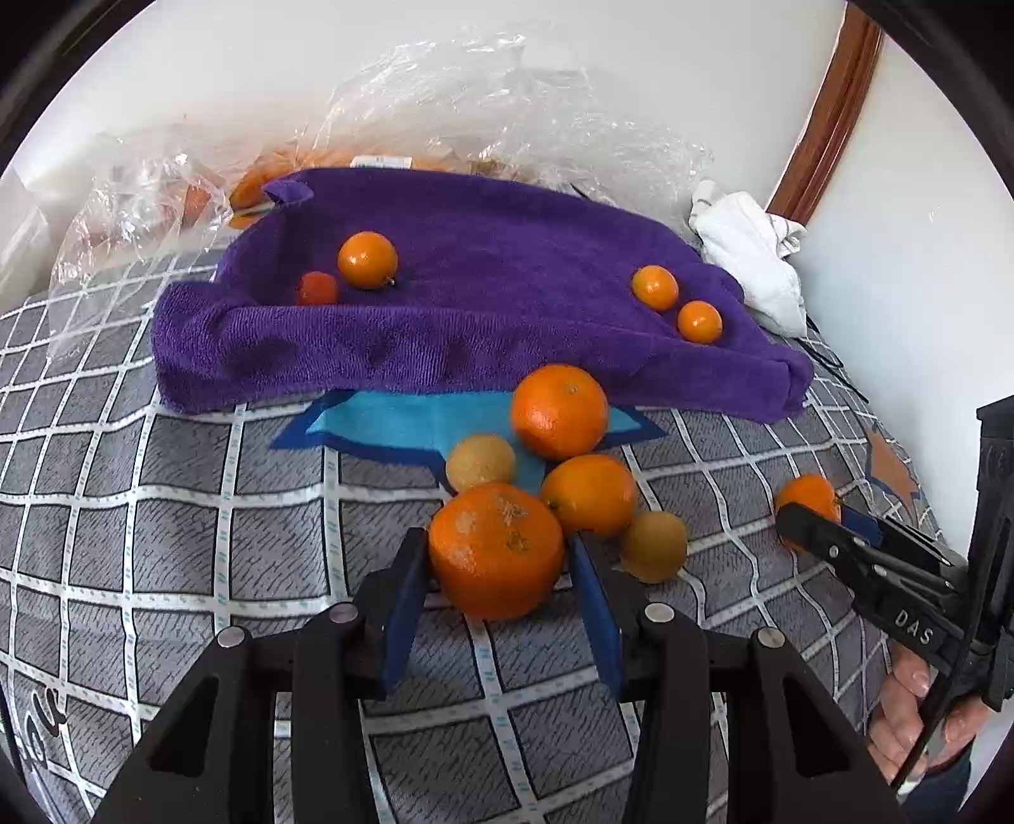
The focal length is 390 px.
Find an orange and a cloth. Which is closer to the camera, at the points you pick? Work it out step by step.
Orange: pixel (494, 542), depth ≈ 10.0 cm
Cloth: pixel (512, 276), depth ≈ 23.2 cm
Comparison: 10.0 < 23.2
Closer: orange
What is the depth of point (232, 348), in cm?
11.4
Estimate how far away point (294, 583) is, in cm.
10.3
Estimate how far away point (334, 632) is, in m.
0.07
